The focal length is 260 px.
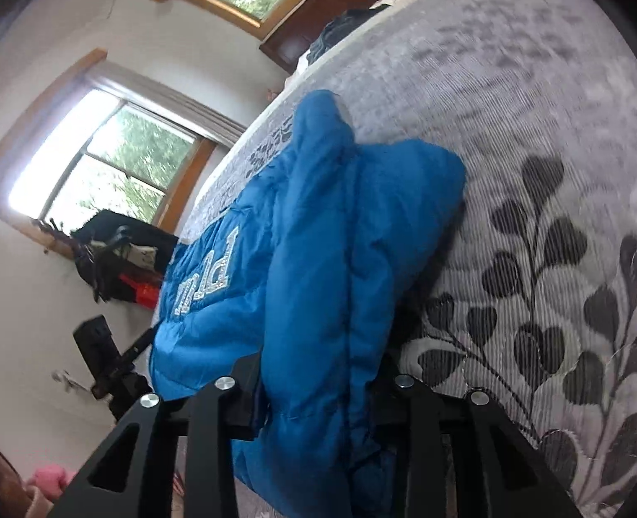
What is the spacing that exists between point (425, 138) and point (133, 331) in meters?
1.80

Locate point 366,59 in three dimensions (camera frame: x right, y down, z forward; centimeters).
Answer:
(7.0, -28.8, 28.5)

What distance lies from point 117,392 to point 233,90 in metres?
3.03

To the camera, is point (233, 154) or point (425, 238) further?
point (233, 154)

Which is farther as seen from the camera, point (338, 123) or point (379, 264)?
point (338, 123)

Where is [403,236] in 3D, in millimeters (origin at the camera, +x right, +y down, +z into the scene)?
(34, -9, 98)

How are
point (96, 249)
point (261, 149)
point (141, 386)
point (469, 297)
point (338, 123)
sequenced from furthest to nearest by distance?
point (96, 249)
point (261, 149)
point (141, 386)
point (338, 123)
point (469, 297)

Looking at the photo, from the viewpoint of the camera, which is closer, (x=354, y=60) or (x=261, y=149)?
(x=354, y=60)

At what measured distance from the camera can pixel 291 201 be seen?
0.11 meters

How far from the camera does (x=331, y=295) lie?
89mm

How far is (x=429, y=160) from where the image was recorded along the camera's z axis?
0.11 m

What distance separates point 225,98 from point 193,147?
0.74 m

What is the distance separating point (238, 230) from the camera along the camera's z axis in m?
0.18

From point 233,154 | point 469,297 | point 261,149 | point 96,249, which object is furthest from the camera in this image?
point 96,249

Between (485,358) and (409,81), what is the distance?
0.763 ft

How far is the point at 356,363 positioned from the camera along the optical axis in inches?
3.30

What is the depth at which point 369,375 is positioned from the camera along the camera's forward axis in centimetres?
8.2

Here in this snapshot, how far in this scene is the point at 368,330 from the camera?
87mm

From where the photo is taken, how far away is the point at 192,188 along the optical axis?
6.188 ft

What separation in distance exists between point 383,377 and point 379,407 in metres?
0.01

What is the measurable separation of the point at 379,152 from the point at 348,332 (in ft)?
0.29

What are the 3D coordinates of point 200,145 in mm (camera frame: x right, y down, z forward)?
(-1058, -1034, 1996)

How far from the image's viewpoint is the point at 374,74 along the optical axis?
245 mm
